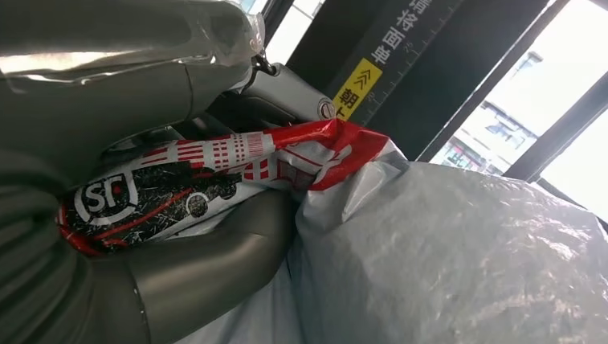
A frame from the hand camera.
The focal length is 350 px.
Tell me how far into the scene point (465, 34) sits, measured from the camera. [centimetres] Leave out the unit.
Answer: 26.3
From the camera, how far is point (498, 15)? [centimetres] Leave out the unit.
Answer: 25.4
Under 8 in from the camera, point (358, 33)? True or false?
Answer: false
